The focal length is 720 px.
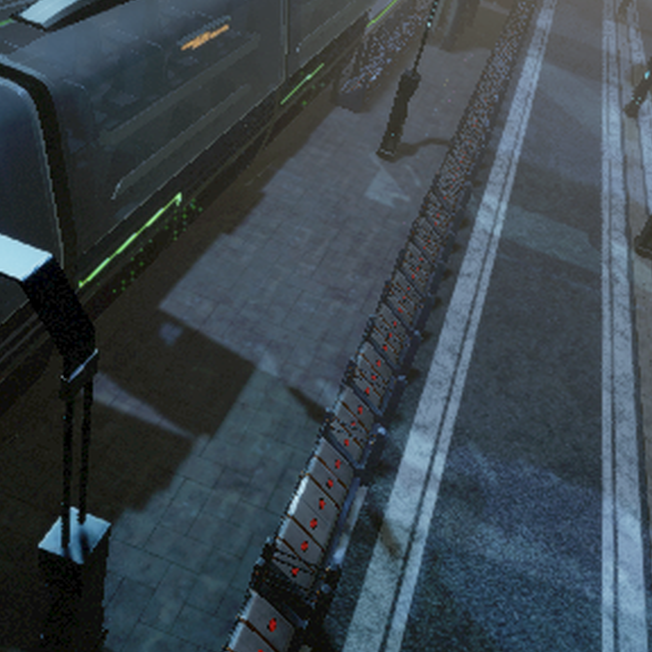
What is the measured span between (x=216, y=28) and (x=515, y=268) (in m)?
8.90

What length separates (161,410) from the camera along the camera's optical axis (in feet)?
39.2

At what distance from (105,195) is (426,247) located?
22.9 ft

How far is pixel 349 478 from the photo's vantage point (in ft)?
37.2

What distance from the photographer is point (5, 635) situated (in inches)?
362

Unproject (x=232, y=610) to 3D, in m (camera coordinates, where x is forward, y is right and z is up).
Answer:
(9.89, -1.14, -3.58)

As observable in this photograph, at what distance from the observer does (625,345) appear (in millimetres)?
15914

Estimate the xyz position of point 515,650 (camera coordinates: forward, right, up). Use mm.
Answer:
(10218, 2641, -4396)

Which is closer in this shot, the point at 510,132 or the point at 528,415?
the point at 528,415

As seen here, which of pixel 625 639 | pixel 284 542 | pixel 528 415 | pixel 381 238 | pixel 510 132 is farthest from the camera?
pixel 510 132

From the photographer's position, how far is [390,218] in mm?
17629

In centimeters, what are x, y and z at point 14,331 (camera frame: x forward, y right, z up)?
(1016, -408, -1)

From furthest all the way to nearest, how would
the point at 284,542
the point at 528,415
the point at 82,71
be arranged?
the point at 528,415
the point at 82,71
the point at 284,542

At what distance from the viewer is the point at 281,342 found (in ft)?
44.8

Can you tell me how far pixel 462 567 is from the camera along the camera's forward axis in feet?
36.1

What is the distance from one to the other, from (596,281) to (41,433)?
12.9m

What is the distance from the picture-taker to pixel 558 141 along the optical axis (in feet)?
77.4

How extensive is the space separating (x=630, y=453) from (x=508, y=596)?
433 cm

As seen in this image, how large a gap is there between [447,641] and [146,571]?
4.10 m

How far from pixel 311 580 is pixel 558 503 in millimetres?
4647

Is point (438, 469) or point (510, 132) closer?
point (438, 469)

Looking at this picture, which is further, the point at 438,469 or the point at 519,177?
the point at 519,177

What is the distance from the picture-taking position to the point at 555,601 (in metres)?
10.9
